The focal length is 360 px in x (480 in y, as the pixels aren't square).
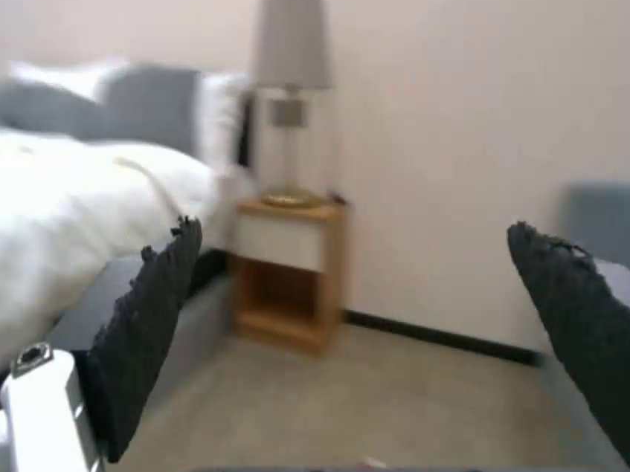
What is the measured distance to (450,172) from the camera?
1.450 m

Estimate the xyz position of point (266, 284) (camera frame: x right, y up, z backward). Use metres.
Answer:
(-0.228, -0.171, -1.706)

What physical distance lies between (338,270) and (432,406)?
1.773ft

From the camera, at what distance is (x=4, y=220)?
2.418 ft

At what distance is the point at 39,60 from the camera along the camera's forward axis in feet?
7.244

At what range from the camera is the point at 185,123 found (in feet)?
4.701

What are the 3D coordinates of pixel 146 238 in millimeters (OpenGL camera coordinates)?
(-486, -6, -1047)

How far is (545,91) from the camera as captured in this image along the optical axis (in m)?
1.291

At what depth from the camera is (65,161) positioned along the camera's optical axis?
1.046 meters

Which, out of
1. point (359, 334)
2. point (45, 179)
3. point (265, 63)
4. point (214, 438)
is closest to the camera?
point (45, 179)

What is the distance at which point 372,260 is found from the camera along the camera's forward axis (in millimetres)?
1617

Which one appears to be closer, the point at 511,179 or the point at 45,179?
the point at 45,179

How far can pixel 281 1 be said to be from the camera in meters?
1.265

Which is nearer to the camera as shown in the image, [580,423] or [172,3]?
[580,423]

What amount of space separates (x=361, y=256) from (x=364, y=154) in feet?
1.128

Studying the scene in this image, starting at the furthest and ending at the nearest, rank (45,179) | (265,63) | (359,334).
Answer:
(359,334)
(265,63)
(45,179)

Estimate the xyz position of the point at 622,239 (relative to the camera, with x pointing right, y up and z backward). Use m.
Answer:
(0.987, -0.009, -1.132)

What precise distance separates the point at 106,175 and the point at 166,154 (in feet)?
0.714

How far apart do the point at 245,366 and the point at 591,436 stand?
3.416 feet

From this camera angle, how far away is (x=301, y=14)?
4.194 ft

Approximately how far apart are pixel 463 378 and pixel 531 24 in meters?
1.005

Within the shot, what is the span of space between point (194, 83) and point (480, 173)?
4.018 ft

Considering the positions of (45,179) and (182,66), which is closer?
(45,179)
